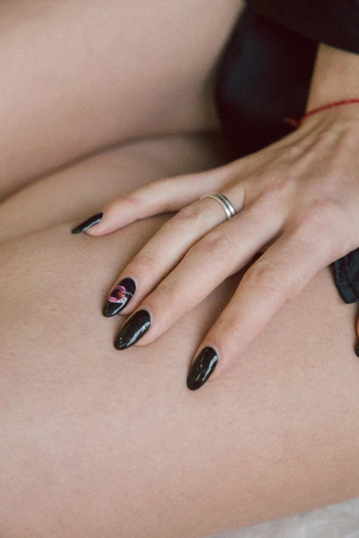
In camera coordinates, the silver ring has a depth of 0.33 meters.
